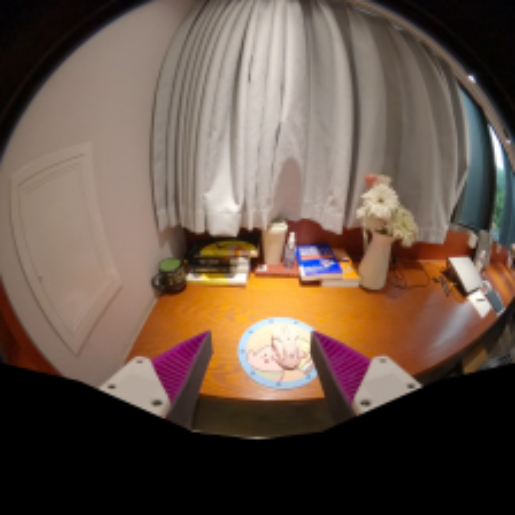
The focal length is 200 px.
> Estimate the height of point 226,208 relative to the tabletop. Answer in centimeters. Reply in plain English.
Point 226,208 is 26.9 cm above the tabletop.
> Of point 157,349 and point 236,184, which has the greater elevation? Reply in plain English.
The one that's higher is point 236,184.
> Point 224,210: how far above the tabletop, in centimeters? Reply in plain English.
Point 224,210 is 26.4 cm above the tabletop.
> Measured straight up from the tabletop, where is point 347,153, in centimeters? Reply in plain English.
Measured up from the tabletop, point 347,153 is at 44.0 cm.
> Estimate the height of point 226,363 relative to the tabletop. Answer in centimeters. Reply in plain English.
Point 226,363 is 0.0 cm above the tabletop.
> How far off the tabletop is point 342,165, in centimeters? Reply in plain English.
Point 342,165 is 40.0 cm above the tabletop.
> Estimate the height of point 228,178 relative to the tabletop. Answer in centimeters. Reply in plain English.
Point 228,178 is 35.0 cm above the tabletop.
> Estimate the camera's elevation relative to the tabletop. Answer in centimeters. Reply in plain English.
The lens's height over the tabletop is 43.8 cm.
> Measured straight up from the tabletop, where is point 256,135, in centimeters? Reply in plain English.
Relative to the tabletop, the height of point 256,135 is 47.1 cm.
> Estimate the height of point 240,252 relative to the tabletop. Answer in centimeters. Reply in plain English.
Relative to the tabletop, the height of point 240,252 is 9.0 cm.
